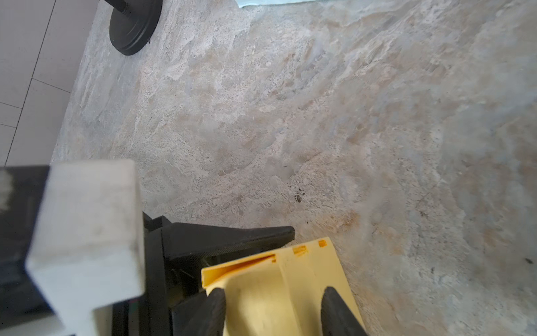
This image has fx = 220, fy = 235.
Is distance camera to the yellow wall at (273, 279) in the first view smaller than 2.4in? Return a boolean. False
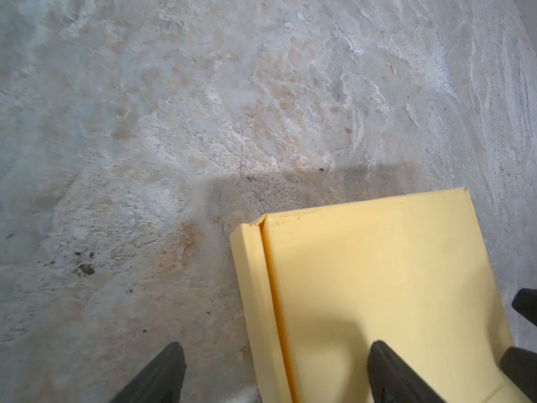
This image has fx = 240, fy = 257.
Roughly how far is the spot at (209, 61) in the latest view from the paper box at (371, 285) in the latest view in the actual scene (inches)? 5.9in
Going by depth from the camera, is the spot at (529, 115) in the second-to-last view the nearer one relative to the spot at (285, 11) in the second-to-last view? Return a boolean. True
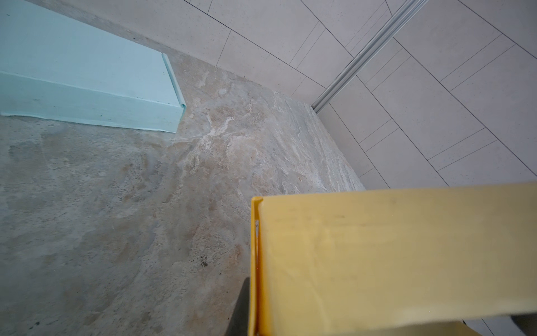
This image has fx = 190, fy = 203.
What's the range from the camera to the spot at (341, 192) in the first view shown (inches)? 7.0in
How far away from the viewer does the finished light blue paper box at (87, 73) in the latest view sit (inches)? 7.2in
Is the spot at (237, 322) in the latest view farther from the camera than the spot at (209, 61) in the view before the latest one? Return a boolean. False
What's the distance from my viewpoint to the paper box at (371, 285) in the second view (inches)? 4.0in
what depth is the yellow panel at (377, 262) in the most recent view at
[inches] 2.2in
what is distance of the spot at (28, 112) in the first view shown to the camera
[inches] 18.1in
